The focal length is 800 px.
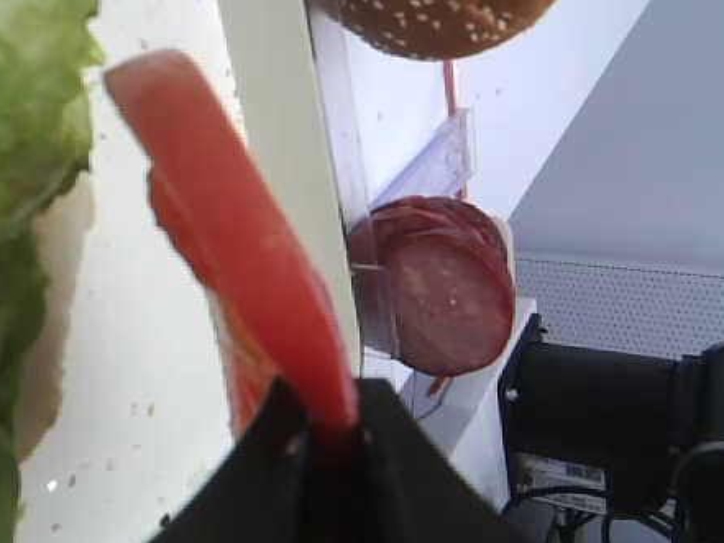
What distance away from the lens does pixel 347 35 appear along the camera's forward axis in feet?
1.007

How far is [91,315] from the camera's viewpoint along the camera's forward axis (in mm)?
195

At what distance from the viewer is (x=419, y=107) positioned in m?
0.383

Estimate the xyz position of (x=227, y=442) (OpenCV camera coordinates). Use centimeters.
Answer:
(-4.3, 5.4, 25.6)

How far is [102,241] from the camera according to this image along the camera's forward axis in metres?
0.196

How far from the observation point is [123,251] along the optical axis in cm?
20.3

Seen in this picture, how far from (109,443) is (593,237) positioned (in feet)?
5.688

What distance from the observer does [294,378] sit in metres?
0.102

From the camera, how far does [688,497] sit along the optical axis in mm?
436

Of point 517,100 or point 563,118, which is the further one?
point 563,118

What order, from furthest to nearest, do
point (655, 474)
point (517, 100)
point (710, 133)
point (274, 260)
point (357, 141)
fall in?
point (710, 133)
point (517, 100)
point (655, 474)
point (357, 141)
point (274, 260)

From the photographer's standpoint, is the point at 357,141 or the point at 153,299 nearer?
the point at 153,299

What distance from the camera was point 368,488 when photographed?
0.089 metres

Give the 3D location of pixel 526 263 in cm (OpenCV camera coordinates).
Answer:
(37.8, -1.9, 187.3)

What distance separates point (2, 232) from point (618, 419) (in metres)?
0.382

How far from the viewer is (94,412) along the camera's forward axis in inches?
7.87

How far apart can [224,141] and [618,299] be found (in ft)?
5.863

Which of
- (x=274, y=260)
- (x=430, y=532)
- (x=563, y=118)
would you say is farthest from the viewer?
(x=563, y=118)

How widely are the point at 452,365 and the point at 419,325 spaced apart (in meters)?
0.019

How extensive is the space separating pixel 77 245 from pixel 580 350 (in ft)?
1.208

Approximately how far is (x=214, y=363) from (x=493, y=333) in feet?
0.315

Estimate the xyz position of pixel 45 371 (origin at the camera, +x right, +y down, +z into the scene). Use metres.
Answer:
(-0.065, 0.020, 0.162)

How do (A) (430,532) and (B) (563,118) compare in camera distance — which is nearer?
(A) (430,532)
